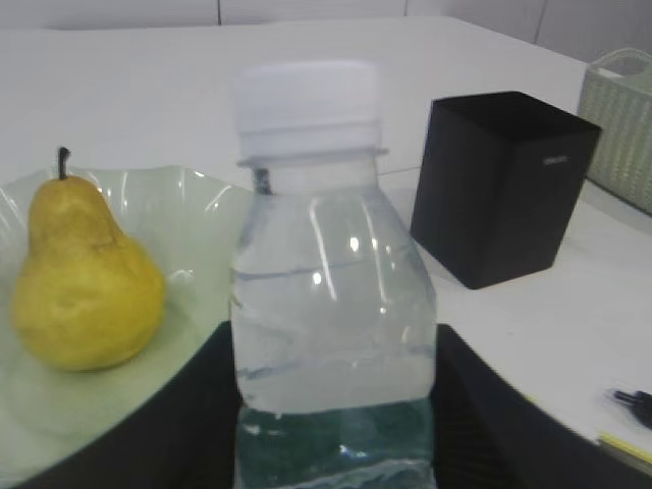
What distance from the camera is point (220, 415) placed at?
94mm

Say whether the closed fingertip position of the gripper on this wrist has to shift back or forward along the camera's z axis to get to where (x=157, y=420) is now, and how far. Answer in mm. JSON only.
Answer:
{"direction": "back", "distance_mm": 42}

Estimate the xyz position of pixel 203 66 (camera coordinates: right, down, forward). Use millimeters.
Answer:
(-167, -218, 682)

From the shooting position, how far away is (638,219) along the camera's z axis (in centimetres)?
41.1

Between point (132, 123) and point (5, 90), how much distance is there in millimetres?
179

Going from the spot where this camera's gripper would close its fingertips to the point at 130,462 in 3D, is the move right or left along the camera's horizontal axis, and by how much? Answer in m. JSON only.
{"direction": "left", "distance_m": 0.028}

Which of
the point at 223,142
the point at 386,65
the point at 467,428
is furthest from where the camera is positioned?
the point at 386,65

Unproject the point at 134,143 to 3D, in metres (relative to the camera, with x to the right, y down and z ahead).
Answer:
(-0.181, -0.080, 0.476)

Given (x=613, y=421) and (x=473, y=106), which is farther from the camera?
(x=473, y=106)

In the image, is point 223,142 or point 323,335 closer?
point 323,335

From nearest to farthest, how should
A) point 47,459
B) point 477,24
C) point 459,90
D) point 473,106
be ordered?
point 47,459 < point 473,106 < point 459,90 < point 477,24

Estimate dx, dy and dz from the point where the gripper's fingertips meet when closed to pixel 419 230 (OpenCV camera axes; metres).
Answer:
(0.064, -0.030, 0.238)

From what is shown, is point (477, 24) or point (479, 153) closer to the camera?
point (479, 153)

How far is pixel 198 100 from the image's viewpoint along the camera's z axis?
578 mm

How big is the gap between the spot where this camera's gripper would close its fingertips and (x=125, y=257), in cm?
15.2

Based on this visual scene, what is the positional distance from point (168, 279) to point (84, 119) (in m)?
0.296

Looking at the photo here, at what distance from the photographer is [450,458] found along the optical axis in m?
0.100

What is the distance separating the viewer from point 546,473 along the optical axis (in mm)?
64

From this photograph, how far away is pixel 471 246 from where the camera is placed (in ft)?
1.021

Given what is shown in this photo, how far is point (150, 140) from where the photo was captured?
482 millimetres

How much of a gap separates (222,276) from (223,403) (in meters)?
0.204

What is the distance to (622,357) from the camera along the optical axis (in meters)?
0.281

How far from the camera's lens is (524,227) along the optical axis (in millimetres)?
309

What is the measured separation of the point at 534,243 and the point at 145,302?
0.774 feet

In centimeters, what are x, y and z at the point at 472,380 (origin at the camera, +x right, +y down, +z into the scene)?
(2.6, 2.8, 9.1)

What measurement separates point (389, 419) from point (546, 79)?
2.400 feet

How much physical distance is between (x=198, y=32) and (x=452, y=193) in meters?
0.656
